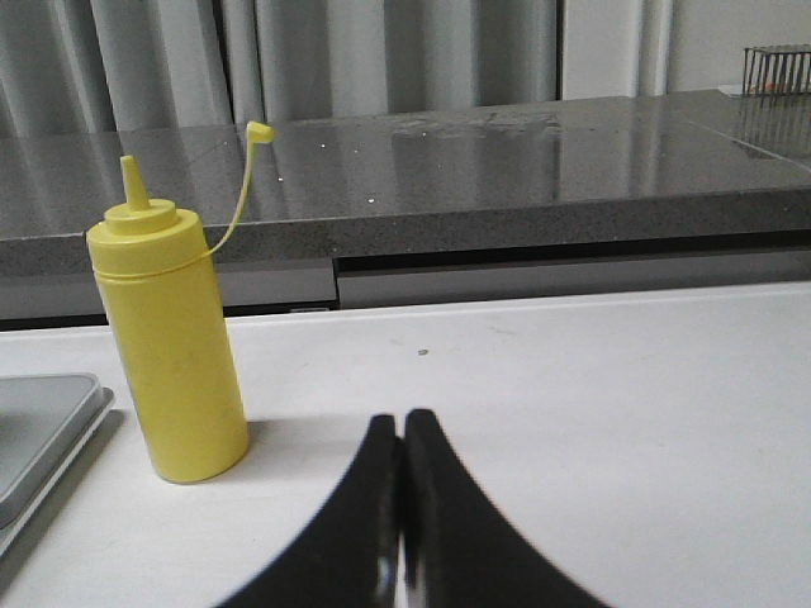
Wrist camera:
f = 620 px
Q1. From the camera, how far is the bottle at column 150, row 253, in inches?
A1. 13.2 in

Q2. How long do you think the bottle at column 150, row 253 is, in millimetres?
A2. 200 mm

